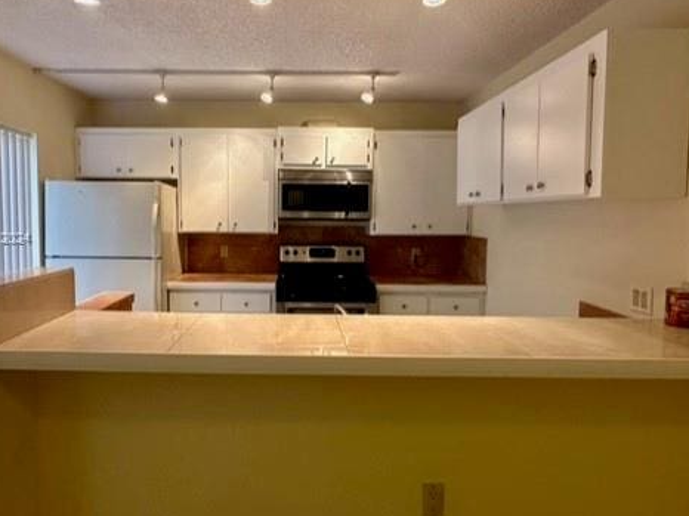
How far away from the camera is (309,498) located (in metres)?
1.66

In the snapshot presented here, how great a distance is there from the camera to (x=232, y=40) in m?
2.61

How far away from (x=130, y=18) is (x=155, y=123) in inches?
76.0

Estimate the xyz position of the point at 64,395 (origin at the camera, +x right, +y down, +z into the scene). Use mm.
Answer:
(-936, 458, 1536)

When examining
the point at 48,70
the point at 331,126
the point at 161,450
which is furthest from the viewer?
the point at 331,126

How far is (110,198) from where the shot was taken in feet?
10.9

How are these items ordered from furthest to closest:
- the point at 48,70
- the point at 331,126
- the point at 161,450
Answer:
the point at 331,126 > the point at 48,70 > the point at 161,450

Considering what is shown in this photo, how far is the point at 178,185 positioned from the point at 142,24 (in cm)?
169

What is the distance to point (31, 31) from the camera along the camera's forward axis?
7.90 ft

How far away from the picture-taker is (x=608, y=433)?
5.56 feet

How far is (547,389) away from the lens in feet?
5.45

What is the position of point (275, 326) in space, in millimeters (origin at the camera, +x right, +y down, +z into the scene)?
(-232, 223, 1579)

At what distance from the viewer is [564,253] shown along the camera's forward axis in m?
2.74

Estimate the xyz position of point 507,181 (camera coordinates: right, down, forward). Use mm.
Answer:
(862, -416, 2658)

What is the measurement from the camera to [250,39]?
2594 millimetres

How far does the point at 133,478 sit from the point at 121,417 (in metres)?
0.21

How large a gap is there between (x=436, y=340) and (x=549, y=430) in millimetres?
559

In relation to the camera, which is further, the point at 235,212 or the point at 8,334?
the point at 235,212

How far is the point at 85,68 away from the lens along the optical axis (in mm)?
3065

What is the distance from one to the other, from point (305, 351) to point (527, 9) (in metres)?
2.03

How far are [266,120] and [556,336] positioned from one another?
3.28 metres

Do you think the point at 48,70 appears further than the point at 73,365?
Yes

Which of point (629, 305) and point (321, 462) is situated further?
point (629, 305)
